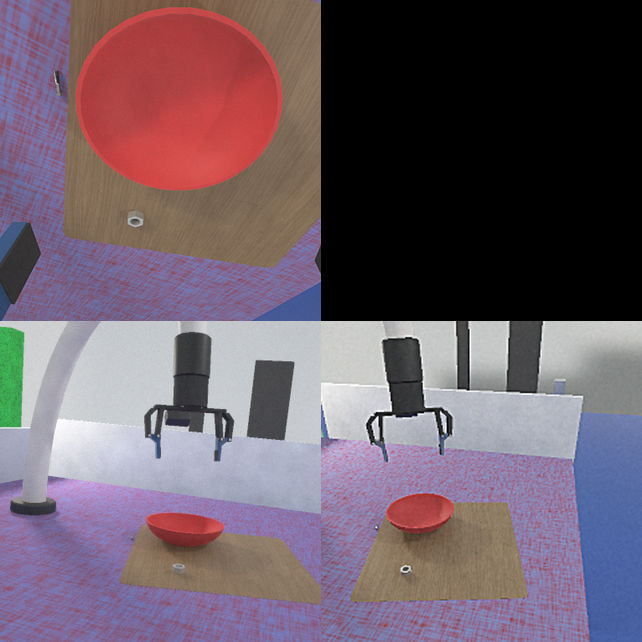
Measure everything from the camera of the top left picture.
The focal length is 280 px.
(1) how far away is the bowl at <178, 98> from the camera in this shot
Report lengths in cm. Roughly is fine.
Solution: 21 cm.
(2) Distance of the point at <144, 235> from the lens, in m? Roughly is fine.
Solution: 0.33 m.
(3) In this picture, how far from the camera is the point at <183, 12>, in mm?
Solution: 150 mm.
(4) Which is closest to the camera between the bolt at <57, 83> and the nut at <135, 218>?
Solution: The bolt.
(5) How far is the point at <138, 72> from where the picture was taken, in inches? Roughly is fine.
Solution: 8 in.
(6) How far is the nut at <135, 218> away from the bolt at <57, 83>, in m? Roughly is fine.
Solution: 0.16 m.
